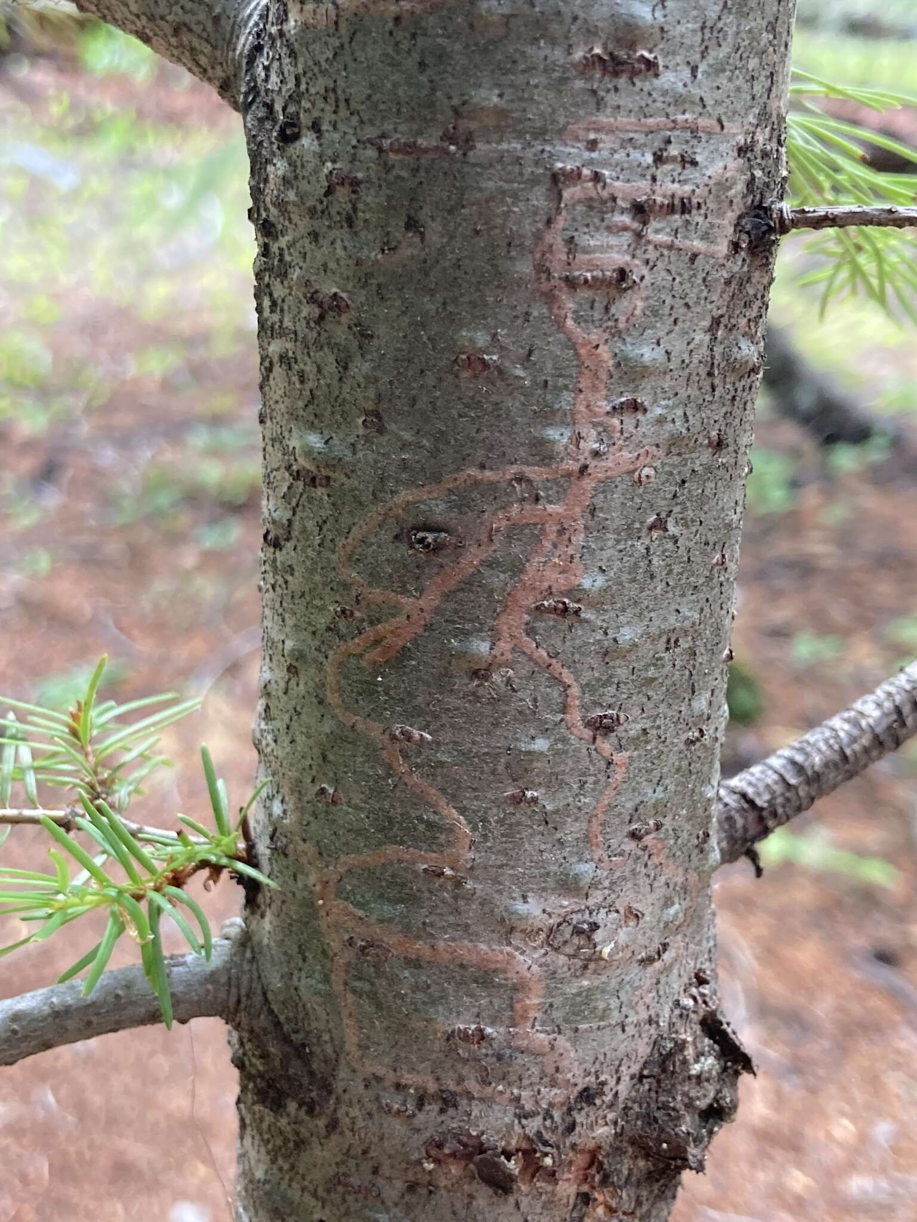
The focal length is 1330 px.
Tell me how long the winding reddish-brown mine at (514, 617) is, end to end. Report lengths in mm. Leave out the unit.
196
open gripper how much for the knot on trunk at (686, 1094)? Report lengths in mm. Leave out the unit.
25
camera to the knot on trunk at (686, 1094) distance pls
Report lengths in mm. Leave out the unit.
315
